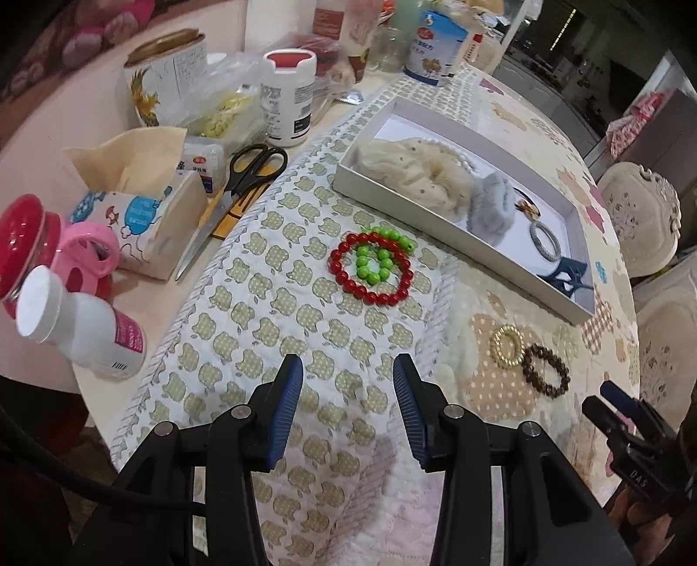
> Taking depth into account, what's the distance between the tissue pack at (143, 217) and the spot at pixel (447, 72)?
23.9 inches or so.
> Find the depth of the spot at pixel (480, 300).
It's about 9.0 inches away.
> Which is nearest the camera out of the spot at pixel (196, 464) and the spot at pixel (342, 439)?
The spot at pixel (196, 464), by the look of it.
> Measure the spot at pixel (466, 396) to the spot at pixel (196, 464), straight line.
Approximately 7.7 inches.
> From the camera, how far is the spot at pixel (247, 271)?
Roughly 7.7 inches from the viewpoint.
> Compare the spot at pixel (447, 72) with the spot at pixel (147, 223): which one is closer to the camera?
I'd say the spot at pixel (147, 223).
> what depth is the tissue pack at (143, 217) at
6.0 inches or so.
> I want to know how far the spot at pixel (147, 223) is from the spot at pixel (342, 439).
Looks like 8.2 inches.
